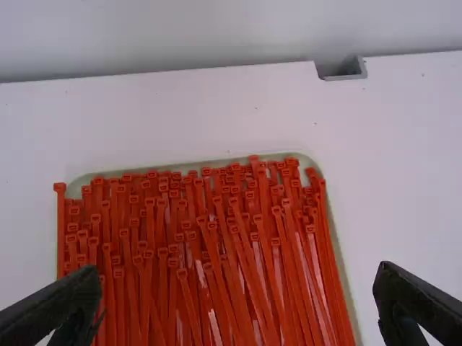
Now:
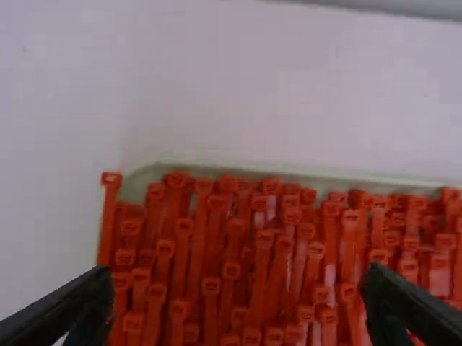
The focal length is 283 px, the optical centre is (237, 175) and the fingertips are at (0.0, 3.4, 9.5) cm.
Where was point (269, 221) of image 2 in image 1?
[153, 193]
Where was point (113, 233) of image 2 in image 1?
[64, 215]
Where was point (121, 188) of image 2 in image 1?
[66, 191]
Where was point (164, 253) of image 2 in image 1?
[96, 221]
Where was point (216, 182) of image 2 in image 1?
[120, 179]
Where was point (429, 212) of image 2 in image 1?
[247, 171]
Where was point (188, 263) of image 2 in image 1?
[110, 224]
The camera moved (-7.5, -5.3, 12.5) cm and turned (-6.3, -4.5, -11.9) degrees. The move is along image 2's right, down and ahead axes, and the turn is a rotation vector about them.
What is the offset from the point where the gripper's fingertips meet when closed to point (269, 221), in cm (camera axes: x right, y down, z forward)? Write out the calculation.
In image 1: (153, 193)
Lens distortion: small
Corrected for the turn = (153, 193) rotated by (6.3, 4.5, 11.9) degrees = (178, 147)
Disparity in x = 178 − 269 = -91 px
Pixels from centre = 178 − 237 = -59 px
Depth = (focal length × move right − pixels from centre × move ahead) ÷ disparity = (283 × (-7.5) − (-59) × 12.5) ÷ (-91) = (-2122.5 − (-737.5)) ÷ (-91) = -1385 ÷ (-91) = 15.2 cm
Right of the camera = (x − centre x) × depth ÷ focal length = (269 − 237) × 15.2 ÷ 283 = 1.7 cm
Down from the camera = (y − centre y) × depth ÷ focal length = (221 − 175) × 15.2 ÷ 283 = 2.5 cm
Offset = (right, down, depth) − fingertips = (1.7, 2.5, 15.2) − (0.0, 3.4, 9.5) = (1.7, -0.9, 5.7) cm
Between the fingers? no
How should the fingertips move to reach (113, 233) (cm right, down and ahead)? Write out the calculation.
In image 1: (64, 215)
Lens distortion: small
Corrected for the turn = (64, 215) rotated by (6.3, 4.5, 11.9) degrees = (92, 150)
Disparity in y = 150 − 233 = -83 px
Pixels from centre = 150 − 175 = -25 px
Depth = (focal length × move down − pixels from centre × move ahead) ÷ disparity = (283 × (-5.3) − (-25) × 12.5) ÷ (-83) = (-1499.9 − (-312.5)) ÷ (-83) = -1187.4 ÷ (-83) = 14.3 cm
Right of the camera = (x − centre x) × depth ÷ focal length = (113 − 237) × 14.3 ÷ 283 = -6.3 cm
Down from the camera = (y − centre y) × depth ÷ focal length = (233 − 175) × 14.3 ÷ 283 = 2.9 cm
Offset = (right, down, depth) − fingertips = (-6.3, 2.9, 14.3) − (0.0, 3.4, 9.5) = (-6.3, -0.5, 4.8) cm
Between the fingers? no
